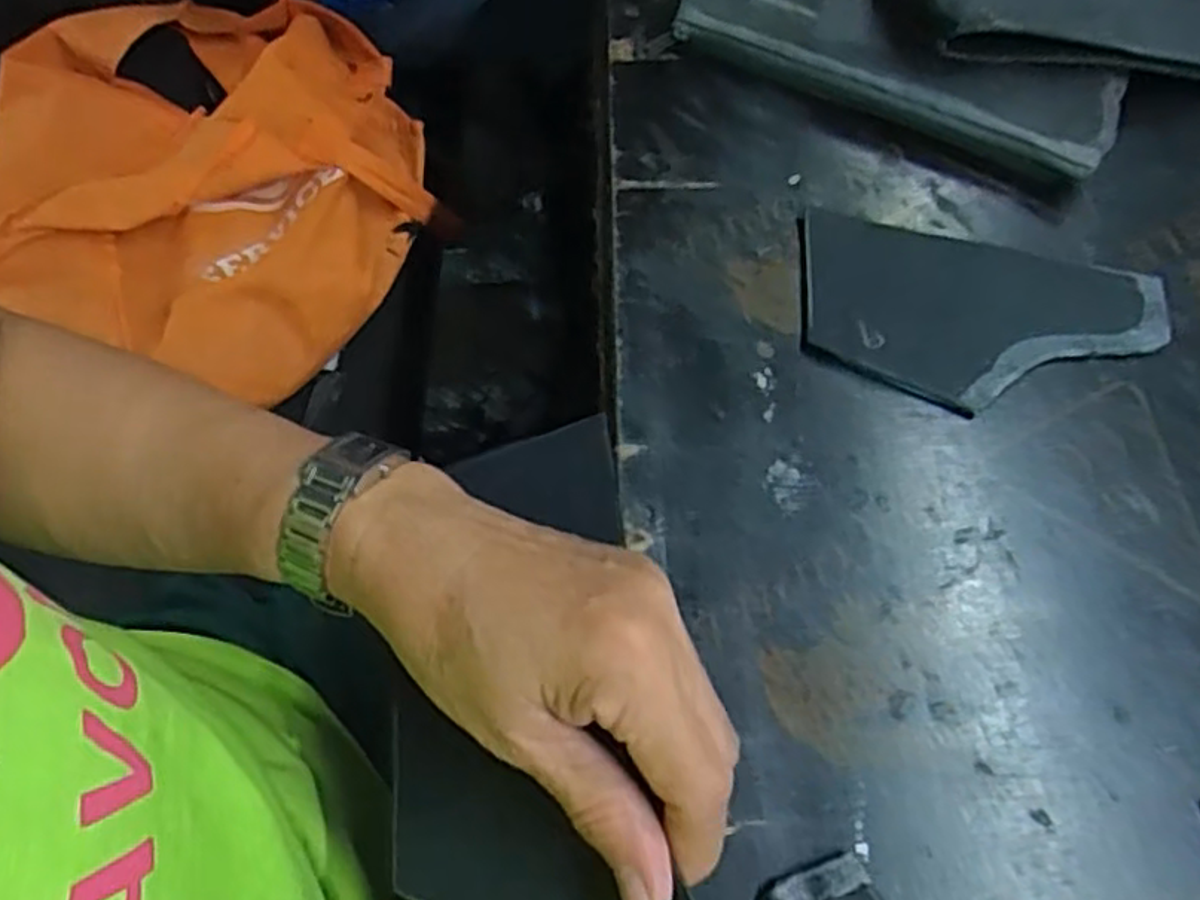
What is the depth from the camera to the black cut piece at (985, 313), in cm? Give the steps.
Opposite edges: (802, 266), (1171, 341)
Physical span parallel to the image plane ~ 15.6 cm
Span in pixels = sqrt((1171 - 802)**2 + (341 - 266)**2) = 377 px
Focal length ~ 890 px
Depth = focal length * physical span / span in pixels = 890 * 15.6 / 377 = 36.8 cm
